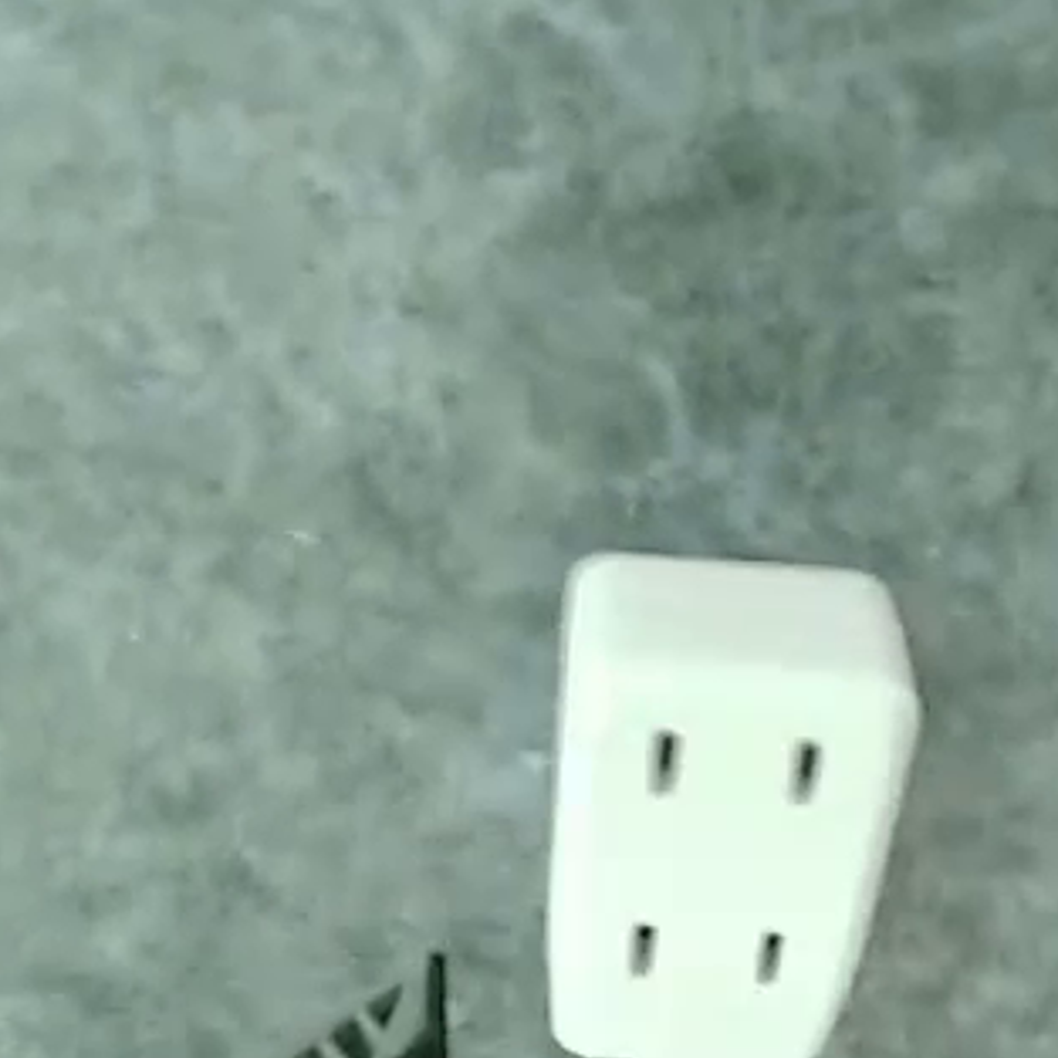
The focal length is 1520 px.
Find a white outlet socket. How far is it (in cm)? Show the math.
Location: (725, 816)
Opposite edges: (551, 809), (891, 829)
Span in the image = √((891 - 551)² + (829 - 809)²) = 341 px
True span ≈ 3.0 cm
Distance = focal length · true span / span in the image = 1520 · 3.0 / 341 = 13.4 cm
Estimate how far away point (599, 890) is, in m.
0.14
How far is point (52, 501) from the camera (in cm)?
14.4
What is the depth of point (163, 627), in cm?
15.0
